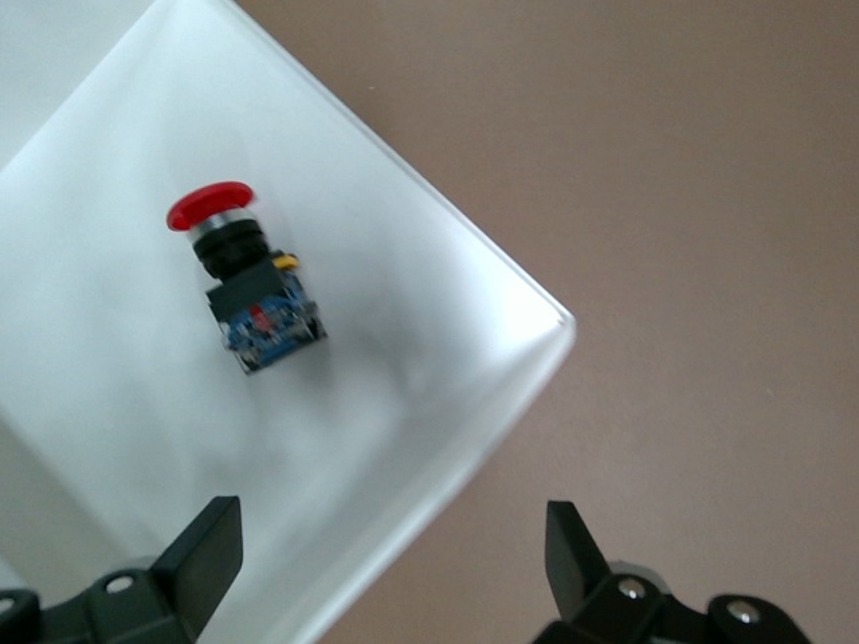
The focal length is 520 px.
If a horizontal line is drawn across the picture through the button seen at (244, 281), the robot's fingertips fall below it.
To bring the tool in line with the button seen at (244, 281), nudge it left.
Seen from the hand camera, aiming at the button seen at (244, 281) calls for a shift up.
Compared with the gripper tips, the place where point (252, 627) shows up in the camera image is lower.
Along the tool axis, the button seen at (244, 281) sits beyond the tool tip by 0.06 meters.
